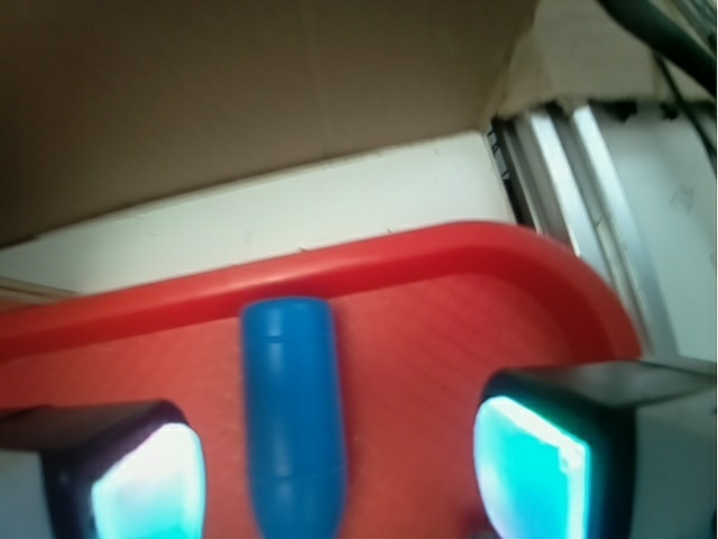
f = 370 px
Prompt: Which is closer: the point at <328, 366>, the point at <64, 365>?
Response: The point at <328, 366>

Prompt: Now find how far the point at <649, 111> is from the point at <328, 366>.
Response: Approximately 20 cm

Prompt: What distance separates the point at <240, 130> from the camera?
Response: Approximately 14 cm

